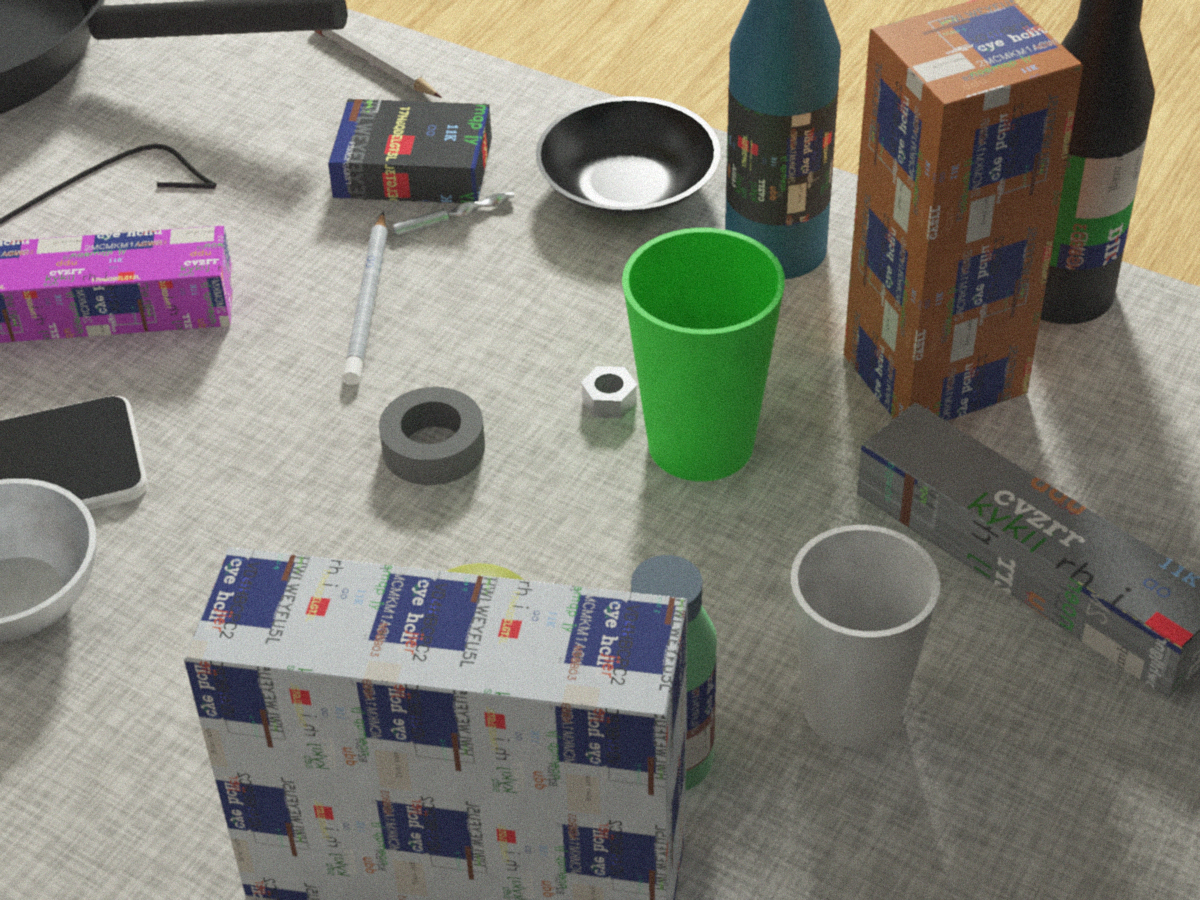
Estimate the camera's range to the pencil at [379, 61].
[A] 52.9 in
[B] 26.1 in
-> [A]
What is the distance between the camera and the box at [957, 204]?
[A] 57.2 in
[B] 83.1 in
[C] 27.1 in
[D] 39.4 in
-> [D]
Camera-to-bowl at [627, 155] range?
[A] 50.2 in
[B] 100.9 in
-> [A]
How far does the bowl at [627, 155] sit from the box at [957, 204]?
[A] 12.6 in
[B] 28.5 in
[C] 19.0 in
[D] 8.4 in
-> [A]
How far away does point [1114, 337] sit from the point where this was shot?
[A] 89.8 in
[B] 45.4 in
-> [B]
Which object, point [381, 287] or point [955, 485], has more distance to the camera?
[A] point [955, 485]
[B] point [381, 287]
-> [B]
